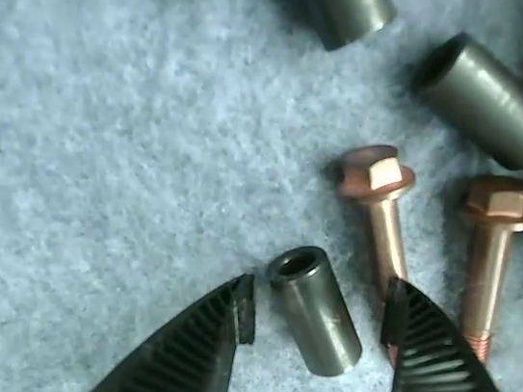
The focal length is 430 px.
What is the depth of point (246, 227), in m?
0.115
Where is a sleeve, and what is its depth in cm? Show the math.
Location: (314, 312)
Opposite edges: (290, 250), (344, 372)
Apparent size = √((344 − 290)² + (372 − 250)²) = 133 px
True size ≈ 3.6 cm
Distance from the camera = focal length × true size / apparent size = 430 × 3.6 / 133 = 11.6 cm
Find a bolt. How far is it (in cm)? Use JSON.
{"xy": [381, 206], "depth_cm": 11.0}
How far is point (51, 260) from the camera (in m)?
0.118
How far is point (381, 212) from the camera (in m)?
0.110
